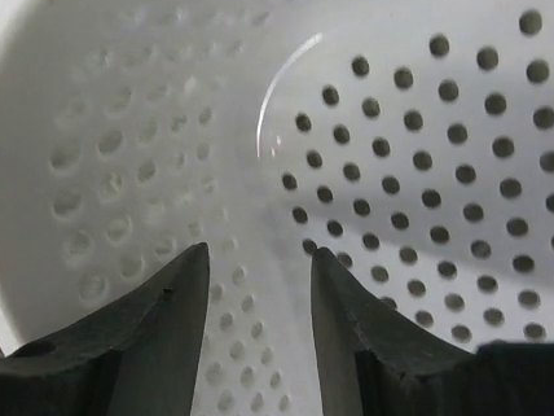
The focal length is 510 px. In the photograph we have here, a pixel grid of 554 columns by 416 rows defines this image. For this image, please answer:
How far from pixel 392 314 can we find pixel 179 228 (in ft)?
0.268

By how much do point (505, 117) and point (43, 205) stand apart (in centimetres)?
11.8

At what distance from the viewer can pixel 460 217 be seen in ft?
0.491

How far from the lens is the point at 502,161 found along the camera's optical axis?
0.138 meters

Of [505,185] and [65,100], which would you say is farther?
[505,185]

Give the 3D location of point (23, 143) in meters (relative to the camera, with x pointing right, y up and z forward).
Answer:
(-0.054, 0.014, 0.107)

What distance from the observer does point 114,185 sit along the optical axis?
0.135m

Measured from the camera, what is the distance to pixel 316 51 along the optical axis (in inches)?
5.70

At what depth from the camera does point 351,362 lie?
7.2 centimetres

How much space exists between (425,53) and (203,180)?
7.6 cm

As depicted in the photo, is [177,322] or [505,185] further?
[505,185]

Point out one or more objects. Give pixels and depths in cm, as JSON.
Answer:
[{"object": "white basket", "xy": [460, 147], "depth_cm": 14.0}]

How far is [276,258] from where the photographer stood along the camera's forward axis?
0.184 m

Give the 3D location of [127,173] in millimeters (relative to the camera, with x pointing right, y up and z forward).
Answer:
(-41, 10, 138)

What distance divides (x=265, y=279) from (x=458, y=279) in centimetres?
6.6

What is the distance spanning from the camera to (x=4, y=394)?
4.5cm

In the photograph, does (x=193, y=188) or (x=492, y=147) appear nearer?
(x=492, y=147)

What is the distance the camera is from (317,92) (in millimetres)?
151
